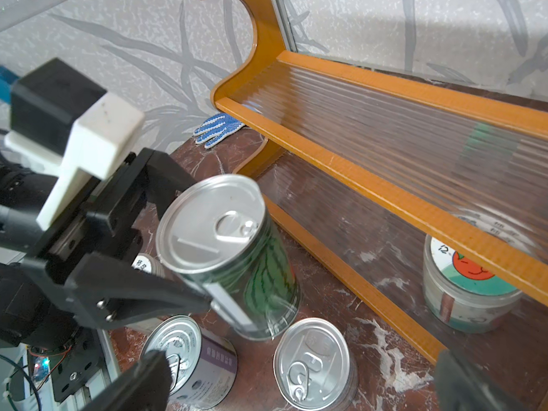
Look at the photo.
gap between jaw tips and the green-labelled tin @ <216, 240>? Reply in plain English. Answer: 10.8 centimeters from the fingertips.
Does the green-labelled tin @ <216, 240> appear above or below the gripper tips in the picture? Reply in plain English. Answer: The green-labelled tin @ <216, 240> appears above the gripper tips in the picture.
